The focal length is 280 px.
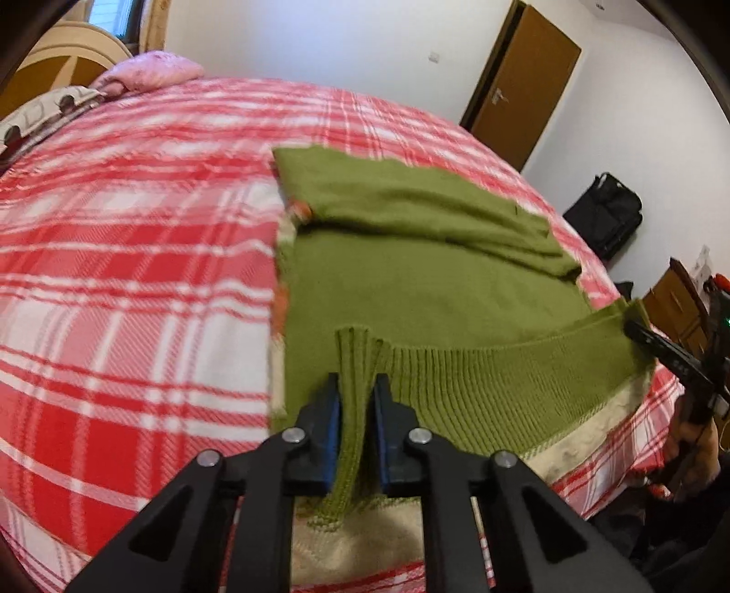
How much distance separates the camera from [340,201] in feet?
0.73

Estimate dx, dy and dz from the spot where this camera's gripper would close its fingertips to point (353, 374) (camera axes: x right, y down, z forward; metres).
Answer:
(-0.001, -0.009, -0.019)

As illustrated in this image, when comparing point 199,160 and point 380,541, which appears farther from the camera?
point 199,160

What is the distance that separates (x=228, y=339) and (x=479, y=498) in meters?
0.13

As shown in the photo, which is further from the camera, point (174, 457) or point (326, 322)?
point (326, 322)

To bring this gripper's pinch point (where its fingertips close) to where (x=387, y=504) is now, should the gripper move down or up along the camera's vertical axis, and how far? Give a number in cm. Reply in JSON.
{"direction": "down", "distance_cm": 4.8}

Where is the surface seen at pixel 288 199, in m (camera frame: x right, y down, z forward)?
(-0.063, -0.103, 0.236)

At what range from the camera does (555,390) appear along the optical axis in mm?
149

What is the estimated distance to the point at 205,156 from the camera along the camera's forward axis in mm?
283

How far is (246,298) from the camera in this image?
0.508 feet

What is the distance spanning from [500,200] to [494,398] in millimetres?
383

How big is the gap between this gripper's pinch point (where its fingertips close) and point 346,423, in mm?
33

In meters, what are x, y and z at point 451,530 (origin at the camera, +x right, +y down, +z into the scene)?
(0.019, 0.045, 0.042)

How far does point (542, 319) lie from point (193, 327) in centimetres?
28.9

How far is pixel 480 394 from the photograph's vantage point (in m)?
0.14

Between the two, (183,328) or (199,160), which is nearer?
(183,328)

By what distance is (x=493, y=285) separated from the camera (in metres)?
0.24

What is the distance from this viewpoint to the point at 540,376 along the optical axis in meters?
0.16

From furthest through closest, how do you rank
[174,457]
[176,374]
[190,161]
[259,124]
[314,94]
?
[314,94]
[259,124]
[190,161]
[176,374]
[174,457]

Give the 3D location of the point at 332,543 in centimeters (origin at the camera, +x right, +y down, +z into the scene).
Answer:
(-1.1, 9.8, 8.7)

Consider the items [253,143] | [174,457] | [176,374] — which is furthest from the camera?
[253,143]

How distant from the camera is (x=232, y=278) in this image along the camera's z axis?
0.16 meters

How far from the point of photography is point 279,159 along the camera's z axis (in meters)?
0.26

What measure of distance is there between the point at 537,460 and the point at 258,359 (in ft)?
0.56

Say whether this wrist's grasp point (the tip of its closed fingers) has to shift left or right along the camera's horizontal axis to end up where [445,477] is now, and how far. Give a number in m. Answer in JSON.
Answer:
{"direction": "right", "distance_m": 0.022}

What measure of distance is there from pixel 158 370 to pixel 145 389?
1.2 cm

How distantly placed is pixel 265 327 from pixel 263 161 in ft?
0.83
